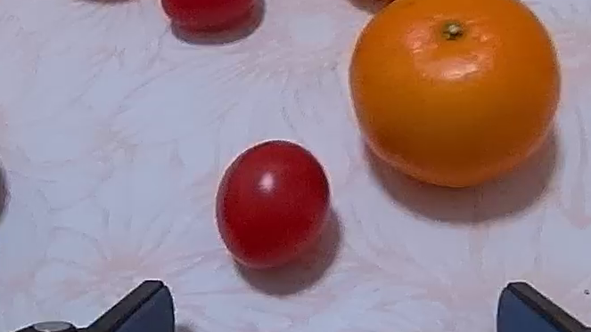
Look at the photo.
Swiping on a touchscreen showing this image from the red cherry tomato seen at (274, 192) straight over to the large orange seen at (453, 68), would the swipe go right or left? Right
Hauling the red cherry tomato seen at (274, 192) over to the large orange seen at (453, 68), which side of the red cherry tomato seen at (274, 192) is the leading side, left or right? Right
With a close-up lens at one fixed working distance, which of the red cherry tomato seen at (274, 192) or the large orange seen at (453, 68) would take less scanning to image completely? The red cherry tomato
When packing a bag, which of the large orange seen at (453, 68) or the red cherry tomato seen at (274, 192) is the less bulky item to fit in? The red cherry tomato
